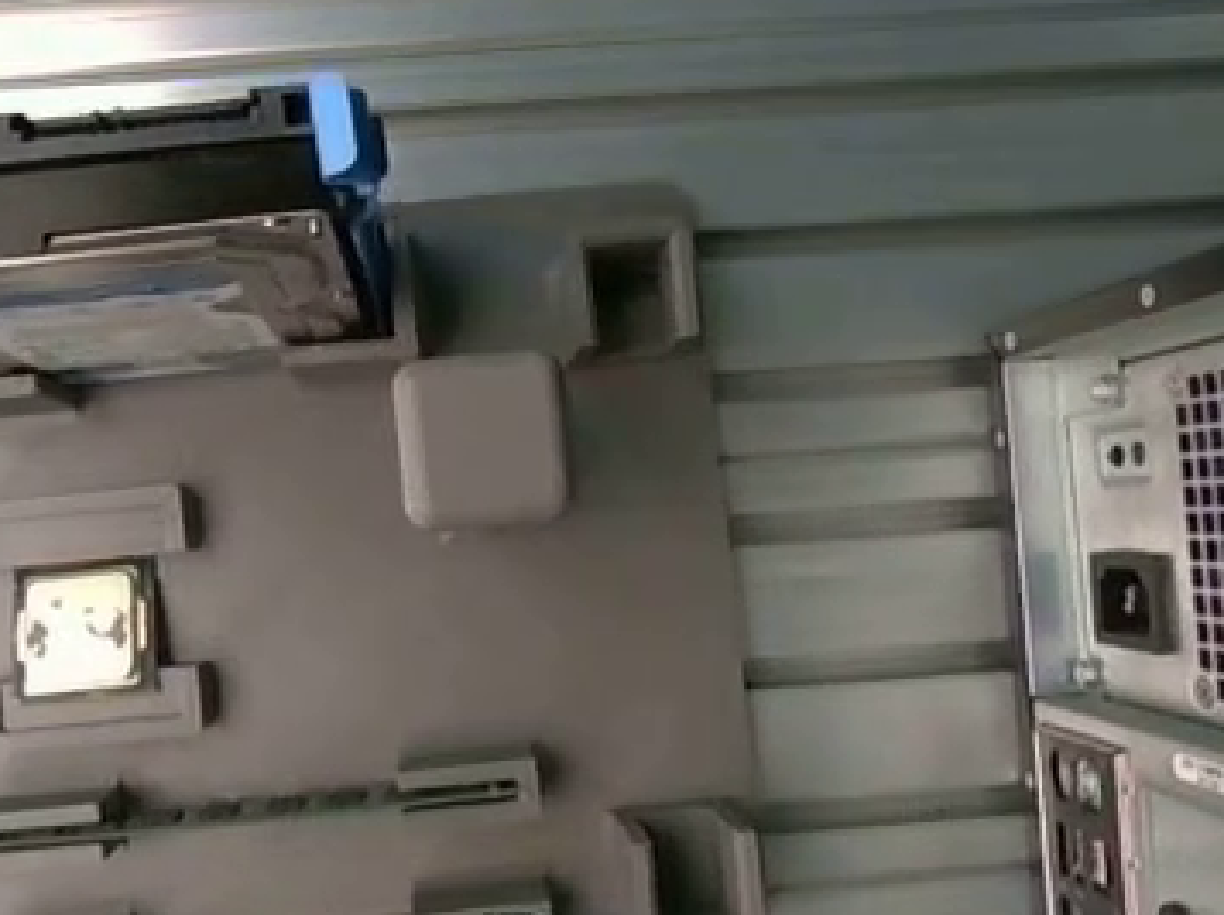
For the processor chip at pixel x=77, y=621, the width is 3.6 cm.
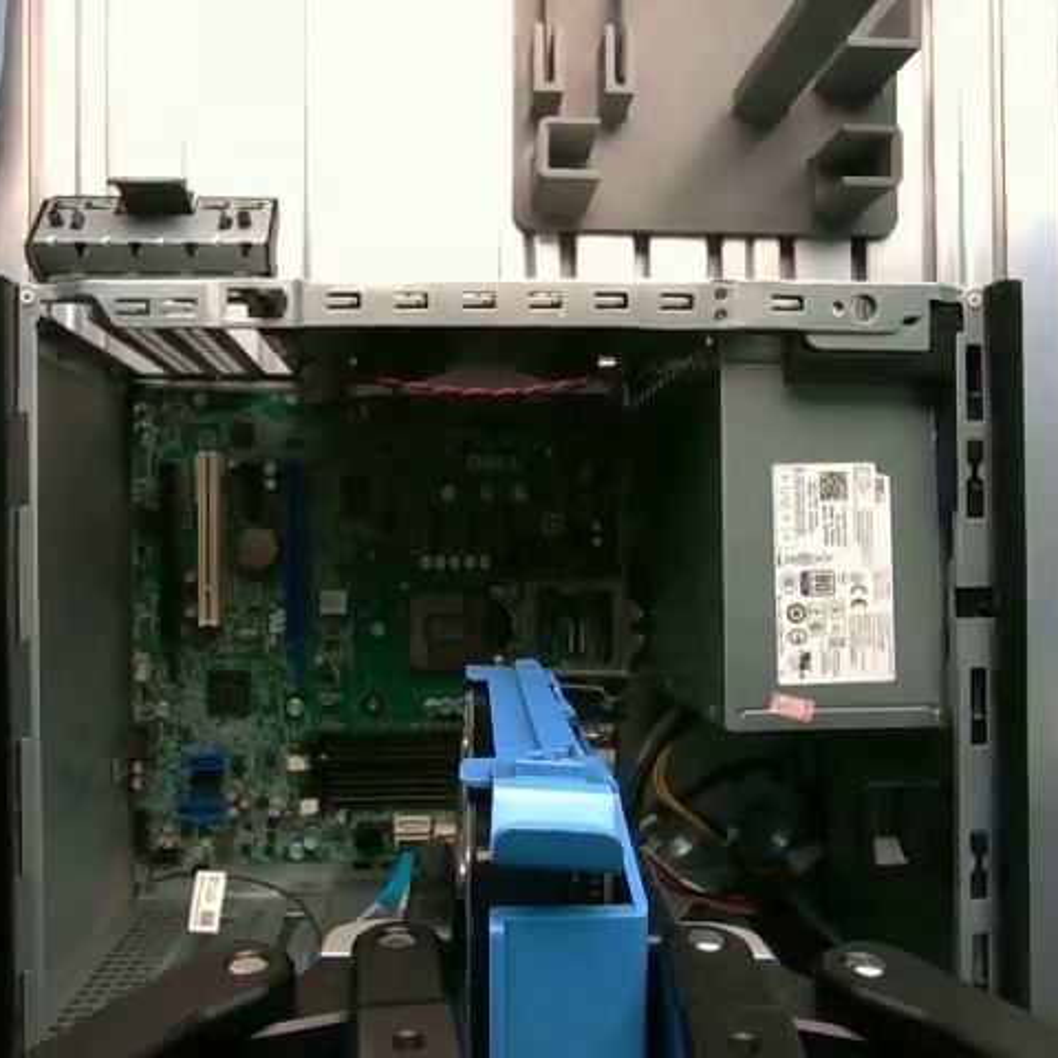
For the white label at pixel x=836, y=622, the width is 4.2 cm.
